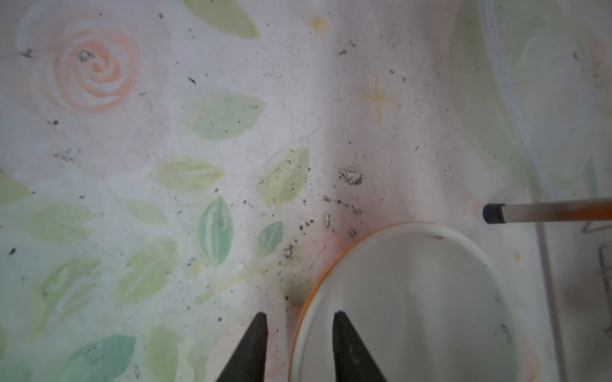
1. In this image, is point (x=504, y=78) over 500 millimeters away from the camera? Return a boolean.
false
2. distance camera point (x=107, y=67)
approximately 11.8 centimeters
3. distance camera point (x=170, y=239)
approximately 12.1 centimeters
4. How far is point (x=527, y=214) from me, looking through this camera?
approximately 15.4 centimeters
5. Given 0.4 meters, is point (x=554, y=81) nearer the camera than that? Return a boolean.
true
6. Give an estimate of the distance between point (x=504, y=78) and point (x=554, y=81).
approximately 6.8 centimeters
